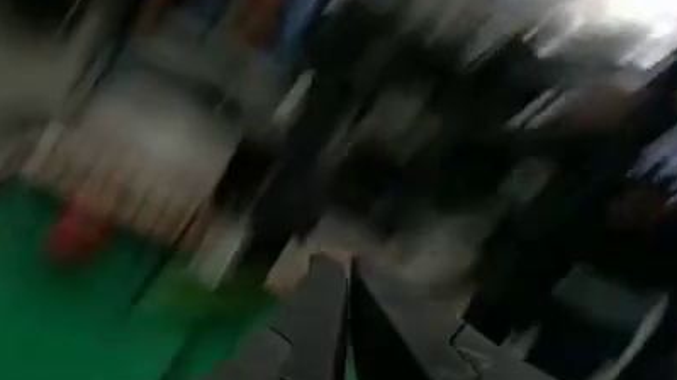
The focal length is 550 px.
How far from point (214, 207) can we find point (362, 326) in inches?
32.33

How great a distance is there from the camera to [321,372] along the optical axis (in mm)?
62

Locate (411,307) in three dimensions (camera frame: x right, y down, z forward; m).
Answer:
(0.011, 0.017, 0.082)

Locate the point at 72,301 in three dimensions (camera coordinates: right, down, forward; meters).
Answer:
(-0.280, 0.117, 0.558)

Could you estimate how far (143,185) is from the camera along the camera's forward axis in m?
0.84

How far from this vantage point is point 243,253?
801 millimetres

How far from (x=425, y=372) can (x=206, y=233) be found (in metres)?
0.77

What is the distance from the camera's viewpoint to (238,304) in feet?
2.27

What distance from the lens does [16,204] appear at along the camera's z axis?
649 mm

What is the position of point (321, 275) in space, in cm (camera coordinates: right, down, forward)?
(-0.3, 1.5, 9.4)

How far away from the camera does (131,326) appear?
570mm

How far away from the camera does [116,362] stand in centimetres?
51.9

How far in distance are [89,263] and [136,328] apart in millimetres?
110

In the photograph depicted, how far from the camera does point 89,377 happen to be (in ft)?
1.60

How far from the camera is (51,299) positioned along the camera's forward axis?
547 mm
